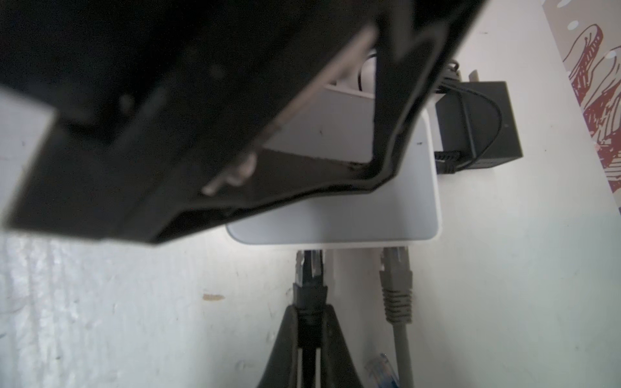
Along the camera's viewing axis, the spot at pixel (528, 197) is 0.186 m out.
Along the camera's viewing axis, the spot at pixel (565, 289) is 0.182 m out.
Along the camera's viewing axis, the spot at pixel (562, 256) is 0.189 m out.
Along the camera's viewing axis, the spot at pixel (354, 322) is 0.110 m out.
Along the camera's viewing axis, the spot at pixel (551, 15) is 0.296 m out.
Along the camera's viewing axis, the spot at pixel (108, 306) is 0.078 m out.
